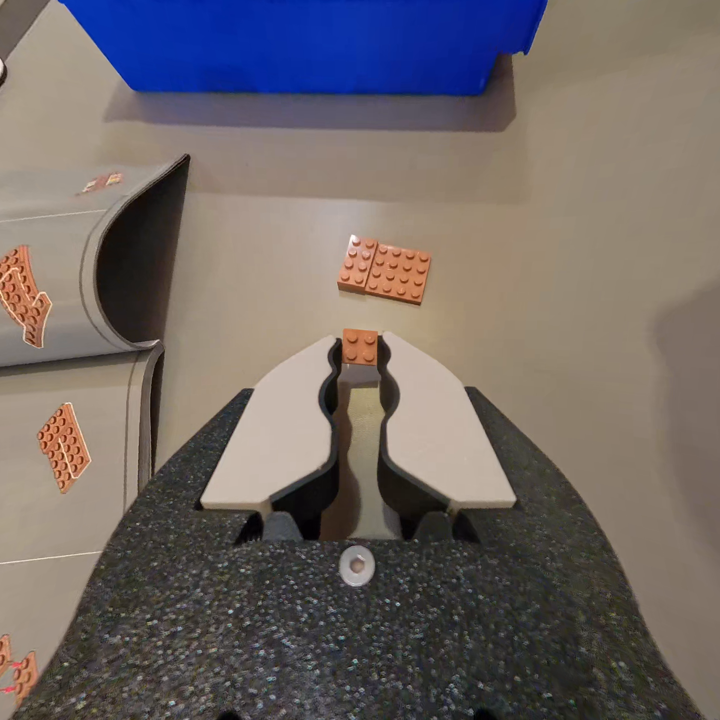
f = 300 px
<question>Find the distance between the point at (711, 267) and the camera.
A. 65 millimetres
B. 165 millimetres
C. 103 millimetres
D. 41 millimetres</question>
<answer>B</answer>
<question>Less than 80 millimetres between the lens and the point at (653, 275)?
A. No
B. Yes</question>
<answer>A</answer>
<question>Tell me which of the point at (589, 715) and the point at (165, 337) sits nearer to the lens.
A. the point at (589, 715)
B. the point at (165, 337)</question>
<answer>A</answer>
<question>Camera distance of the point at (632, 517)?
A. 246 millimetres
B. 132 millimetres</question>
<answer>B</answer>
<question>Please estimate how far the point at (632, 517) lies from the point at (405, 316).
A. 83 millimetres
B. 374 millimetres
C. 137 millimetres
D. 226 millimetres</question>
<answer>C</answer>
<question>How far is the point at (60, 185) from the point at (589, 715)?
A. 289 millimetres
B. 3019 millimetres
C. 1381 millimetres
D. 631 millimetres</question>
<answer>A</answer>
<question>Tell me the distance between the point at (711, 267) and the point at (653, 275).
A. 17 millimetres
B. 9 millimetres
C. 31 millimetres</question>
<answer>C</answer>
